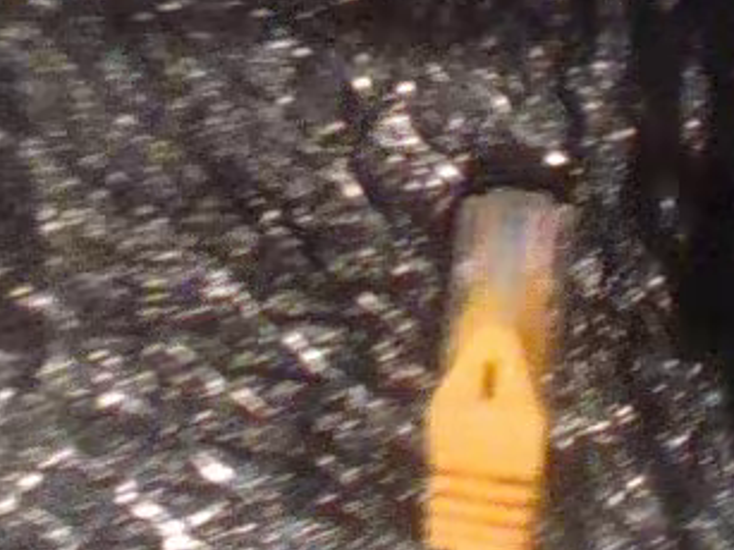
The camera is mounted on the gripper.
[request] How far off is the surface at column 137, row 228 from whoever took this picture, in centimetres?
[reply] 15.5
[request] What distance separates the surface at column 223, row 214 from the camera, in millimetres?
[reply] 155
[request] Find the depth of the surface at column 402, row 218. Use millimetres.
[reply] 156
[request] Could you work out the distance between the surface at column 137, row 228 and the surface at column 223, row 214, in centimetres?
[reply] 0.9
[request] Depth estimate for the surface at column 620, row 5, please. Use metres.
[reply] 0.148
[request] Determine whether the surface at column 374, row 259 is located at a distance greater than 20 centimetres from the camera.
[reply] no
